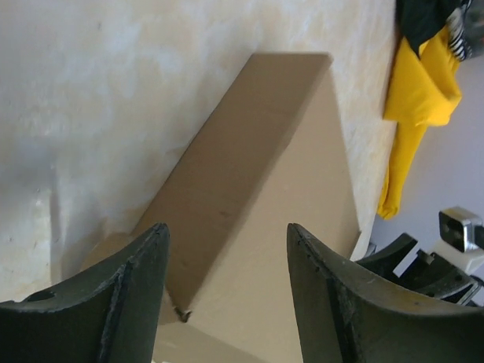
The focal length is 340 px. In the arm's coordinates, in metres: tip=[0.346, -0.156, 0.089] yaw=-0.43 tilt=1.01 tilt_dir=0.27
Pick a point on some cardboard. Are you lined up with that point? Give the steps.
Cardboard: pixel (259, 178)
Going straight down, the gripper lands at: (126, 198)
Gap right in the picture ≈ 0.050 m
Gap up in the picture ≈ 0.011 m
Picture right, in the arm's axes = (cos(yaw), sin(yaw)) = (cos(-0.43), sin(-0.43)) = (0.909, -0.417)
Picture up, in the arm's axes = (-sin(yaw), cos(yaw)) = (0.417, 0.909)
Move = gap right · picture right + gap up · picture up = 0.050 · (0.909, -0.417) + 0.011 · (0.417, 0.909) = (0.050, -0.011) m
New position = tip + move = (0.346, -0.156) + (0.050, -0.011) = (0.396, -0.167) m
Distance to move = √(0.050² + (-0.011)²) = 0.051 m
Lined up (within 0.02 m)? 0.051 ≥ 0.02, so no
